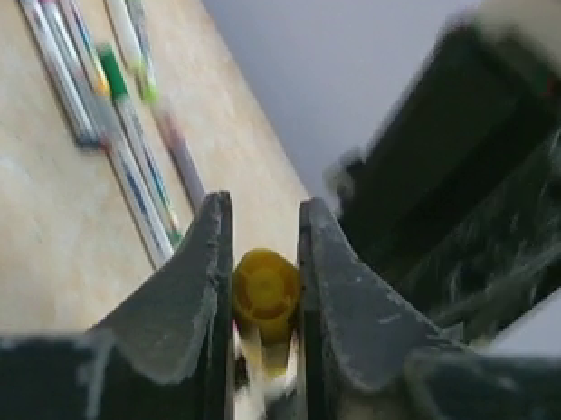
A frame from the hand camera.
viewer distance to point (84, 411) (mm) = 41
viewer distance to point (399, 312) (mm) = 88
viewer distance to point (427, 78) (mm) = 184
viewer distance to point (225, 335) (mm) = 100
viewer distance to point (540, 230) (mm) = 178
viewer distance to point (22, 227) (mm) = 338
